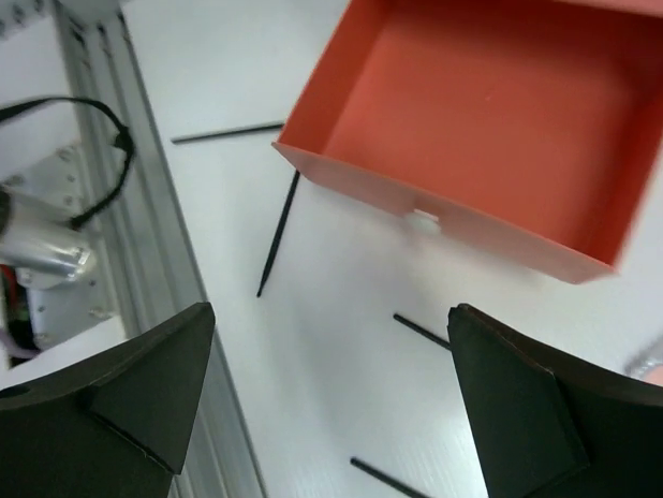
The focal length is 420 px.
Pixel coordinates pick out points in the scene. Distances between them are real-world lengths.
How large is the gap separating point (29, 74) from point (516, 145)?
540mm

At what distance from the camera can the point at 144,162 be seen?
434 millimetres

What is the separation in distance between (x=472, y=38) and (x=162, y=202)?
1.043ft

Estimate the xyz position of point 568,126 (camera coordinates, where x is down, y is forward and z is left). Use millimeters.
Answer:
(-91, 308, -175)

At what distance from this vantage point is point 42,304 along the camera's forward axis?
1.306 feet

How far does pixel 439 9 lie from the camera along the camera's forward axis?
357mm

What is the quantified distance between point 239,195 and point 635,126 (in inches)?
12.53

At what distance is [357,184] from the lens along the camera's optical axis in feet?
0.95

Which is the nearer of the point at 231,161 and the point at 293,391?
the point at 293,391

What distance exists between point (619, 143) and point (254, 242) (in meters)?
0.29

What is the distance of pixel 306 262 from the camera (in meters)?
0.36

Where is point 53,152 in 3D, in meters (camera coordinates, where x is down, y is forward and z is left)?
(-0.102, 0.450, 0.296)

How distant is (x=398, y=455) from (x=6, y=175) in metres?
0.49

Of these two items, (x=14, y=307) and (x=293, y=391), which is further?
(x=14, y=307)

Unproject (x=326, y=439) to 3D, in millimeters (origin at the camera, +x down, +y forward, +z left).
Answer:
(146, 320, 4)

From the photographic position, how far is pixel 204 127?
0.42m

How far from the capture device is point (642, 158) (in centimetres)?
25.6

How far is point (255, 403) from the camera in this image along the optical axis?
341 millimetres

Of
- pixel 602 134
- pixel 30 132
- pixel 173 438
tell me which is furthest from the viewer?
pixel 30 132

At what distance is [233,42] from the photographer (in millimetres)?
441

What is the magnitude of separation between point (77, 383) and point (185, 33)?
475mm

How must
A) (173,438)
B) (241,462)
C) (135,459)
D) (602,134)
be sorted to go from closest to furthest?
(135,459) < (173,438) < (602,134) < (241,462)

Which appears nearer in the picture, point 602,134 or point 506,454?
point 506,454
